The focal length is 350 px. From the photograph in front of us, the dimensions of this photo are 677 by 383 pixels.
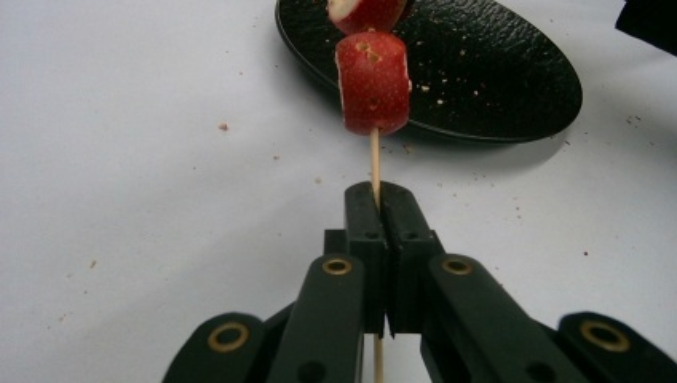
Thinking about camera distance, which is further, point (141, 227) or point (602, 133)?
point (602, 133)

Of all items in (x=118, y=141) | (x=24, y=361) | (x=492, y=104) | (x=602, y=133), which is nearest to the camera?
(x=24, y=361)

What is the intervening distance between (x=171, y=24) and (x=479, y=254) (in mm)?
229

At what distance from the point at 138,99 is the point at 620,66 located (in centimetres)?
39.2

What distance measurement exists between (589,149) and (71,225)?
0.930ft

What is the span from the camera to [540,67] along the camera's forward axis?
24.6 centimetres

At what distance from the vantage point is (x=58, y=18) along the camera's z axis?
20.5cm

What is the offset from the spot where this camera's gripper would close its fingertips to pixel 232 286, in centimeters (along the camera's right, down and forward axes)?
(-4.9, 2.7, 1.3)

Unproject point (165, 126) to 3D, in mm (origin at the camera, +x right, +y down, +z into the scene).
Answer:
(-84, -32, 168)

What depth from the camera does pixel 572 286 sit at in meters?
0.154

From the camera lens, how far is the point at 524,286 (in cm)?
15.0

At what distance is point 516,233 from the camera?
0.167 metres

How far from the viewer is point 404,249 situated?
0.243 ft

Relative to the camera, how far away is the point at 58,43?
19.1cm

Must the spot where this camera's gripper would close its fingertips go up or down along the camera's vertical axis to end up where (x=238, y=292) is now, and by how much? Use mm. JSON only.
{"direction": "down", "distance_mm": 29}

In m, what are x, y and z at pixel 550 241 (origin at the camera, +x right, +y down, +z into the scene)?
(0.103, 0.024, 0.168)

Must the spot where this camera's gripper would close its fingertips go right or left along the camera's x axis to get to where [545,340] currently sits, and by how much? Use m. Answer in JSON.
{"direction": "right", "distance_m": 0.020}

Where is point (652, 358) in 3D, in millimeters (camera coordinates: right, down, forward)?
(46, 24, 50)

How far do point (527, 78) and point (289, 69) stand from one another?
6.41 inches

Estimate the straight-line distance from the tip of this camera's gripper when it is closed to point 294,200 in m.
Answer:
0.051

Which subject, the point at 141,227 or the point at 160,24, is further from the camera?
the point at 160,24

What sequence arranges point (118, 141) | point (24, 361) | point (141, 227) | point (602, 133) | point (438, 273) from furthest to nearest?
1. point (602, 133)
2. point (118, 141)
3. point (141, 227)
4. point (24, 361)
5. point (438, 273)

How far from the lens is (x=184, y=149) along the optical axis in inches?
6.37

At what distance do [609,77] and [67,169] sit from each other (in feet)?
1.277

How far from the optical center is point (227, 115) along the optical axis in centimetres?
18.0

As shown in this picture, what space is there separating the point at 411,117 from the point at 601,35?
0.318m

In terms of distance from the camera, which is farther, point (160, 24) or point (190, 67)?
point (160, 24)
